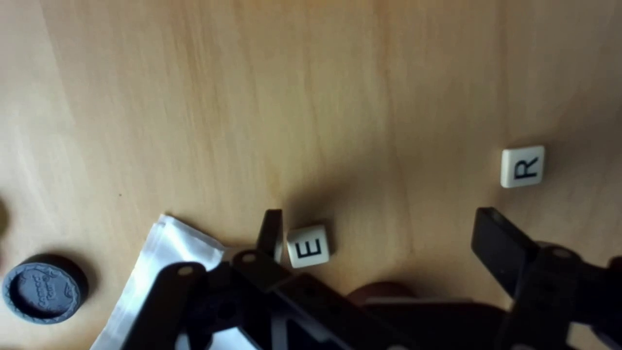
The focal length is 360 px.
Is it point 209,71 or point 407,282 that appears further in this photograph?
point 407,282

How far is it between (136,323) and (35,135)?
105 mm

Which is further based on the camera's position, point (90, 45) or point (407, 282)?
point (407, 282)

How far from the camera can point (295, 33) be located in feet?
0.47

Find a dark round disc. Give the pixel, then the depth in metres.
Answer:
(44, 289), 0.159 metres

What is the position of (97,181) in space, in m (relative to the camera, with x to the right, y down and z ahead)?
(-0.092, 0.001, 0.152)

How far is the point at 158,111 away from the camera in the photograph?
0.15 metres

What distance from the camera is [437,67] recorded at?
6.01 inches

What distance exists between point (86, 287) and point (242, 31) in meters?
0.13

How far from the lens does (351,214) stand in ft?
0.55

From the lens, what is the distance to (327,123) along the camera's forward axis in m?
0.15

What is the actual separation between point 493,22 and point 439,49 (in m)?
0.03

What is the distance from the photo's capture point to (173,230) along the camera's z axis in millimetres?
159

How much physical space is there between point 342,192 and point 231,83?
68 millimetres

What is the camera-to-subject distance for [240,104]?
14.9cm

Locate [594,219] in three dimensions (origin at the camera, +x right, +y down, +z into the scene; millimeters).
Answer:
(144, 21, 183)

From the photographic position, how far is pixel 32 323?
0.17 meters

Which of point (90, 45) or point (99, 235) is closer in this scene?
point (90, 45)
